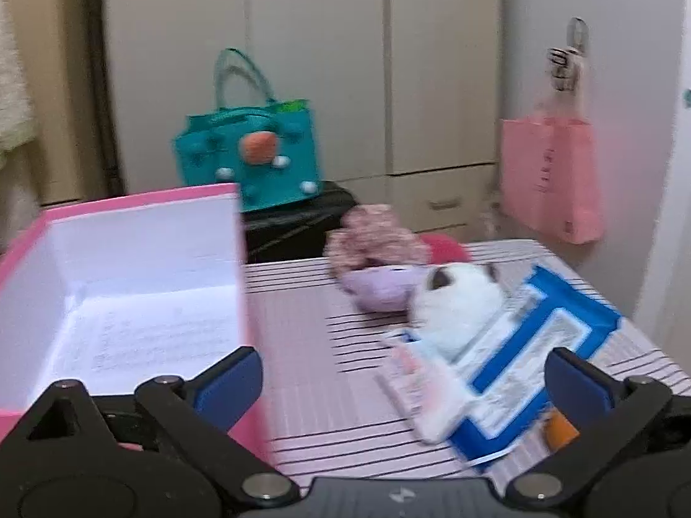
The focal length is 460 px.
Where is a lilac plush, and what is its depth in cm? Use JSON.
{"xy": [378, 288], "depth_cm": 37.2}
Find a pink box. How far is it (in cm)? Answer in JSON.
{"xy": [89, 299], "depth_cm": 38.8}
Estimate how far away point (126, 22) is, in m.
0.821
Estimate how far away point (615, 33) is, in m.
0.800
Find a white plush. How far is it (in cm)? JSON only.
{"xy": [457, 299], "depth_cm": 32.1}
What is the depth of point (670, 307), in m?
0.890
